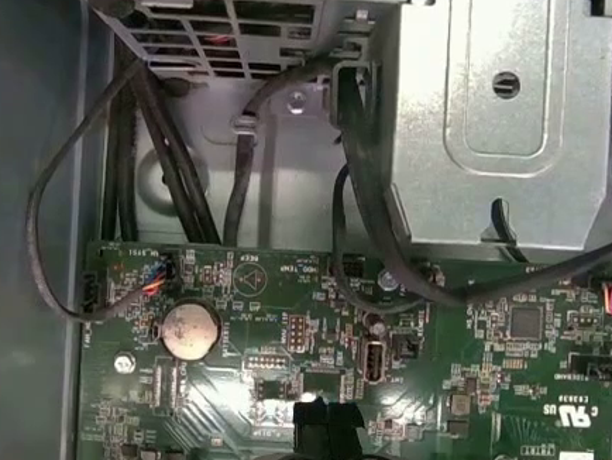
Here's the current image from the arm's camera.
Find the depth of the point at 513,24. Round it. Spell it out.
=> Twelve centimetres.
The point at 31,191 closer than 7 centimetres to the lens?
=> No.
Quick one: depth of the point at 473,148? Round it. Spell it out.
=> Twelve centimetres.
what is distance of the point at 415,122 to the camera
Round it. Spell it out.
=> Twelve centimetres.
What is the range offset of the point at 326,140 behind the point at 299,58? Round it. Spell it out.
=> Four centimetres.
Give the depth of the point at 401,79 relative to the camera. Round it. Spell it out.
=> Twelve centimetres.
